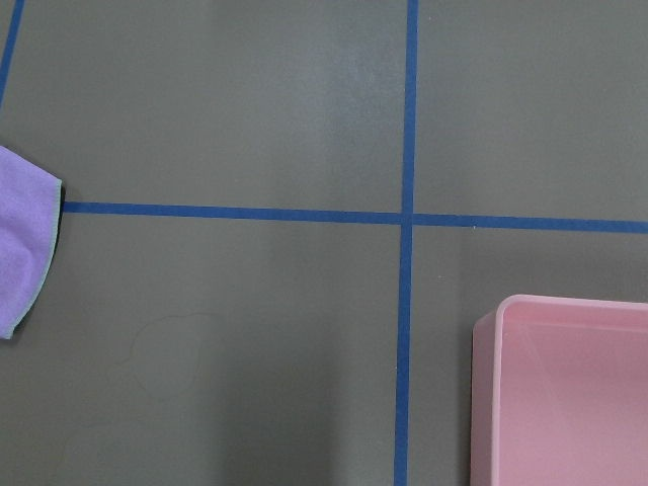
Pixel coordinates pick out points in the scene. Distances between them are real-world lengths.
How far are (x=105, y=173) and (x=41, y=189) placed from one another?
0.057 meters

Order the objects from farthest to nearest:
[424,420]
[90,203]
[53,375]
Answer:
[90,203], [53,375], [424,420]

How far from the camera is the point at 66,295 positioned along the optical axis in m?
0.416

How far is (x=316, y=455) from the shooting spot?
14.78 inches

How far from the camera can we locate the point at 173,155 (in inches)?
17.10

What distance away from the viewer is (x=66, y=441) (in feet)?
1.285

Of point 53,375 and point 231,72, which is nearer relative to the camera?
point 53,375

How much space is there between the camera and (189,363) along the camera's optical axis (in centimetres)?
39.7

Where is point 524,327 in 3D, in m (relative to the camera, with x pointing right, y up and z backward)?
(0.162, -0.070, -0.379)

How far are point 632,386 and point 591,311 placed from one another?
110 millimetres

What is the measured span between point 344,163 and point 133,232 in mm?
201

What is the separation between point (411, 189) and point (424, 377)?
0.521ft

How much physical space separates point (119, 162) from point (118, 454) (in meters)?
0.256

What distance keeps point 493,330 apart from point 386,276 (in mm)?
119

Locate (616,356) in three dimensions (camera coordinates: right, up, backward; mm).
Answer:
(231, -92, -371)

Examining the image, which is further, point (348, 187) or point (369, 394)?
point (348, 187)

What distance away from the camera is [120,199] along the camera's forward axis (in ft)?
1.409

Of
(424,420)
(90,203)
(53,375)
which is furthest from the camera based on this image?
(90,203)

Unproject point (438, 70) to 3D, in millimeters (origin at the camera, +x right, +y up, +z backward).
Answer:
(105, 158, -431)

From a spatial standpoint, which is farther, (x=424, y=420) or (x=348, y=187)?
(x=348, y=187)

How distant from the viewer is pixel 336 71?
17.27 inches

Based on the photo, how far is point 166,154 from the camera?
43.5cm

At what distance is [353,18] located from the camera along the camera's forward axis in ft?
1.469
